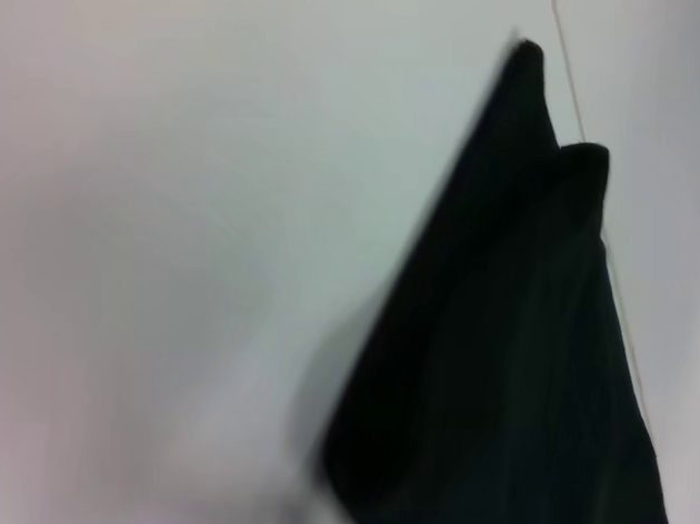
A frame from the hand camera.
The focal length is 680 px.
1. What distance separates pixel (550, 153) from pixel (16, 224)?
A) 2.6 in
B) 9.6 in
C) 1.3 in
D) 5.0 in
B
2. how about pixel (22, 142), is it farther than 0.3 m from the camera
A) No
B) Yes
A
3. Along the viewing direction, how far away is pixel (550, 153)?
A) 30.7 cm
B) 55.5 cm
A
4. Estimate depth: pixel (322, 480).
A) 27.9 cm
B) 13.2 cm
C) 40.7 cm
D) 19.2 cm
D
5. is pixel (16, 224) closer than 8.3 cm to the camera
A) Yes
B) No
B
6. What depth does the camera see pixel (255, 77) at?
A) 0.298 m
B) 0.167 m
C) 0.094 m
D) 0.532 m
B
